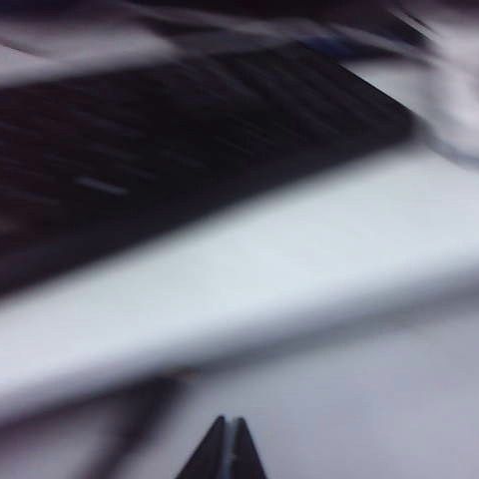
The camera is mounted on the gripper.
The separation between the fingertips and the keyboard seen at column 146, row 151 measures 17.2 cm.
